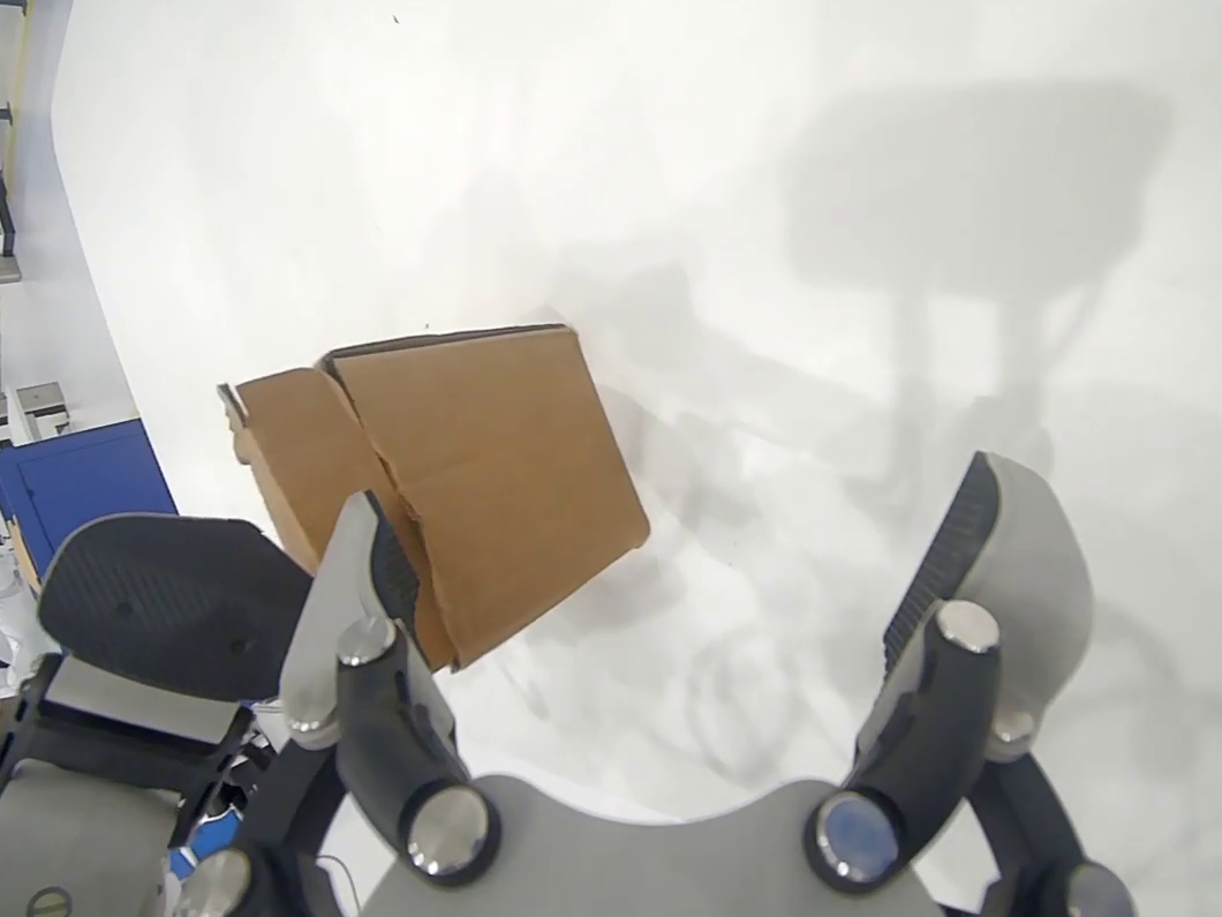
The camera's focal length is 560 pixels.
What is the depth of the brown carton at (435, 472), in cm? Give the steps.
Physical size ≈ 8.1 cm
Edges: (385, 341), (501, 641)
Size in the image = √((501 − 385)² + (641 − 341)²) = 322 px
Depth = focal length × physical size ÷ size in the image = 560 × 8.1 ÷ 322 = 14.1 cm
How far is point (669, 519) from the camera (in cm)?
18.6
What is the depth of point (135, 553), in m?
0.12
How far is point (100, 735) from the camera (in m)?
0.12
